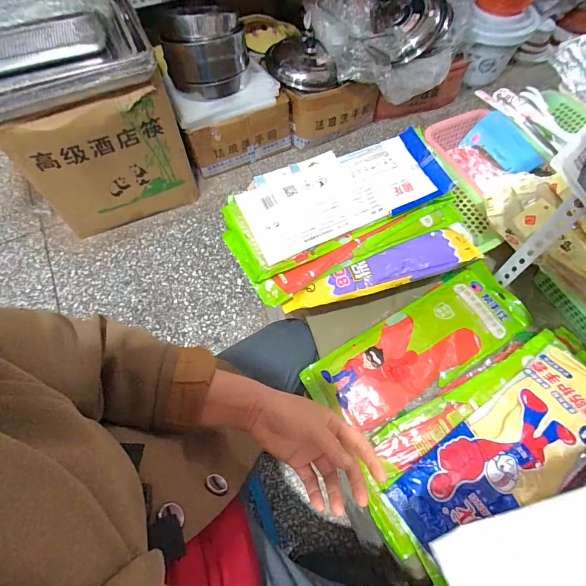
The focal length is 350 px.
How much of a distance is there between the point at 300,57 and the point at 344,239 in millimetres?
1226

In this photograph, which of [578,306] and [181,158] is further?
[181,158]

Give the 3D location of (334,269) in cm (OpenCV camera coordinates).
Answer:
(7.1, -4.0, 59.6)

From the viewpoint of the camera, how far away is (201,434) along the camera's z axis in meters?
0.411

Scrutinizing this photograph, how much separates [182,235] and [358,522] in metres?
1.090

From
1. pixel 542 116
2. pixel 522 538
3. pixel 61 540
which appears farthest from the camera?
pixel 542 116

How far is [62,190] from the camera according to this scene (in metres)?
1.123

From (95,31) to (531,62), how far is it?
7.891ft

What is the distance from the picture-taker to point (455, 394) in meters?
0.576

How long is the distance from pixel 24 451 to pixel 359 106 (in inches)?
64.74

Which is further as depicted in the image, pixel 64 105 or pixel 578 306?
pixel 64 105

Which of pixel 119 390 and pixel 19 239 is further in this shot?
pixel 19 239

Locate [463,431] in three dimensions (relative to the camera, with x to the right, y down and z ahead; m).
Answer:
(0.265, 0.215, 0.539)

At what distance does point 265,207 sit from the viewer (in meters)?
0.590

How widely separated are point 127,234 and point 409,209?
3.630 ft

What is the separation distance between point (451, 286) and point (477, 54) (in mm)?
1629

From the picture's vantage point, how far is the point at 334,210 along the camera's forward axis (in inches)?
23.38

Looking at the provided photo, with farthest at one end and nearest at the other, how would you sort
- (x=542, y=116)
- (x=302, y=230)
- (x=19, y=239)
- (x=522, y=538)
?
(x=19, y=239) → (x=542, y=116) → (x=302, y=230) → (x=522, y=538)

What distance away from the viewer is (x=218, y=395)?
0.381 metres

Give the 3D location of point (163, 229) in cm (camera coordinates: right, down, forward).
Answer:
(-50.4, -24.7, 135.4)

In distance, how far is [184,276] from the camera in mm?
1250

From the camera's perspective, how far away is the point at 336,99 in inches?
55.12

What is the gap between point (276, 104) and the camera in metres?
1.362
